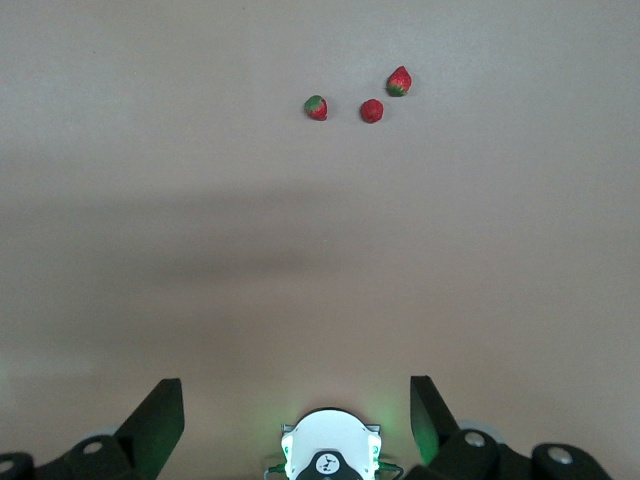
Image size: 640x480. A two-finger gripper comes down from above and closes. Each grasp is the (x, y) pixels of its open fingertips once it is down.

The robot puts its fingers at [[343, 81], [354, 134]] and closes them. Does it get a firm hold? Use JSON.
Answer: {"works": false, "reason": "misses"}

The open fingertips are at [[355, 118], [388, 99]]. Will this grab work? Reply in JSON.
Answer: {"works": true}

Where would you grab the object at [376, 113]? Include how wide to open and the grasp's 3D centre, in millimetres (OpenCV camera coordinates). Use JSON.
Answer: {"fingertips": [[365, 92], [377, 129]], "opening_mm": 54, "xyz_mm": [71, -188, 557]}

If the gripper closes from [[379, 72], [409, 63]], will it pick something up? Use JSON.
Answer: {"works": false, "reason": "slips"}

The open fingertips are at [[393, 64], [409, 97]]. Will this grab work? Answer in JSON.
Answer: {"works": true}

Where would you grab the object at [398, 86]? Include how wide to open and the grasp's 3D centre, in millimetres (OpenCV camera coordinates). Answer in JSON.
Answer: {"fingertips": [[379, 63], [419, 102]], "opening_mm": 79, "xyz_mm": [108, -223, 544]}

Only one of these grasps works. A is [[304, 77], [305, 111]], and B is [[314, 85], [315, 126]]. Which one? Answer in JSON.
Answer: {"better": "B", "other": "slips"}

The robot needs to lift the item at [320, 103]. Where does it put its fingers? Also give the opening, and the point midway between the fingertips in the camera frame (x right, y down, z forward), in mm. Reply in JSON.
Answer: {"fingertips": [[308, 123], [324, 88]], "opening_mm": 53, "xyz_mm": [-9, -196, 560]}

